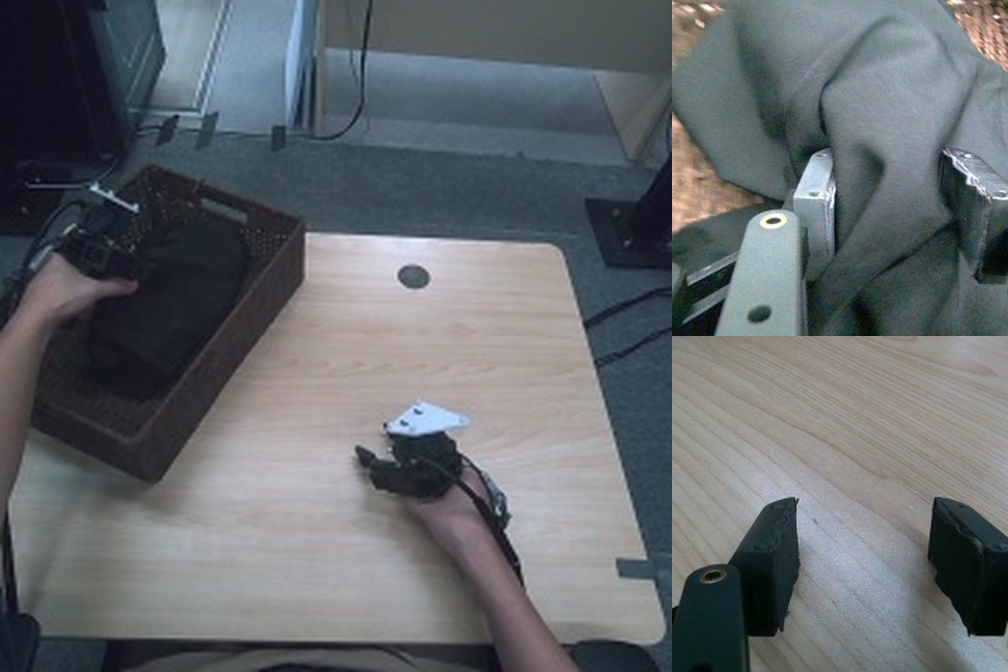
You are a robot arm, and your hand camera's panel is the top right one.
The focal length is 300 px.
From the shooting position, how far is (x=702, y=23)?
19.9 centimetres

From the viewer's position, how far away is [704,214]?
0.553ft

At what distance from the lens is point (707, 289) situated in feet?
0.221

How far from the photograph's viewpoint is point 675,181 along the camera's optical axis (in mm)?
171

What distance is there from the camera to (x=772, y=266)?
2.36 inches

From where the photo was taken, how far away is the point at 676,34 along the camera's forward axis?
0.194 m

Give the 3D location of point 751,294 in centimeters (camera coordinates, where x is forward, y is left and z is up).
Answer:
(5.4, 1.5, -2.2)

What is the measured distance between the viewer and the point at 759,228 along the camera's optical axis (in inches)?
2.82

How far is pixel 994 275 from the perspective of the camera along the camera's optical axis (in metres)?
0.075

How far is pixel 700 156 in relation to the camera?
17.6cm
